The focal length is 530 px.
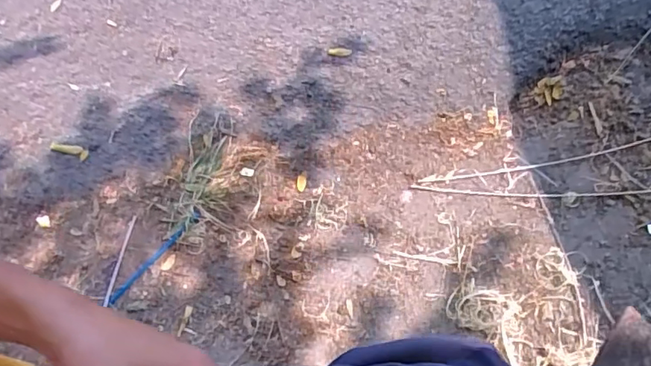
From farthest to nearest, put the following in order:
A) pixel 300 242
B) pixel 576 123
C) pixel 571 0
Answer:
pixel 571 0 > pixel 576 123 > pixel 300 242

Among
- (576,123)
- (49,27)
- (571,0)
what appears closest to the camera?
(576,123)

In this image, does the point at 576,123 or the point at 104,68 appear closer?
the point at 576,123

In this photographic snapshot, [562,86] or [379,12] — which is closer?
[562,86]

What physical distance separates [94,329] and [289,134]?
2.743 feet

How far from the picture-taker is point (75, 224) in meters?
1.115

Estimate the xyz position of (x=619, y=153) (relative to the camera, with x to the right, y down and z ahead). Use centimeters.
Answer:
(62.1, -6.2, 108.0)

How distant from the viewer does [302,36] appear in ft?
4.263

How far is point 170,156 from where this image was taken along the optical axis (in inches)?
45.96

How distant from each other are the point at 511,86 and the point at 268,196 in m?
0.599

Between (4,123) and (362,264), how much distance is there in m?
0.883

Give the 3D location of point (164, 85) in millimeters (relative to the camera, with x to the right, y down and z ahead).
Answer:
(-374, -228, 1257)

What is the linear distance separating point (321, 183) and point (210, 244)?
255 millimetres

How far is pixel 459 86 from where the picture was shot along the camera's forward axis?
46.23 inches

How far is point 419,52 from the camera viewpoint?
1.227 metres

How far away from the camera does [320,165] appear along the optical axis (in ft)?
3.743

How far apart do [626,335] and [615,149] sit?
36.55 inches

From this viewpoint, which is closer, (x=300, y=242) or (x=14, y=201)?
(x=300, y=242)

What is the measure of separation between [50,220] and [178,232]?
29.1cm

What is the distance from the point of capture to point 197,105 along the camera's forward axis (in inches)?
48.07

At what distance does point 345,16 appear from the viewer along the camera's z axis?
1329 mm

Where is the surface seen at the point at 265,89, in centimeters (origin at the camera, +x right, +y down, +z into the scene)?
(-13.7, -21.4, 122.2)

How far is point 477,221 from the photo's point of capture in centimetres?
100.9
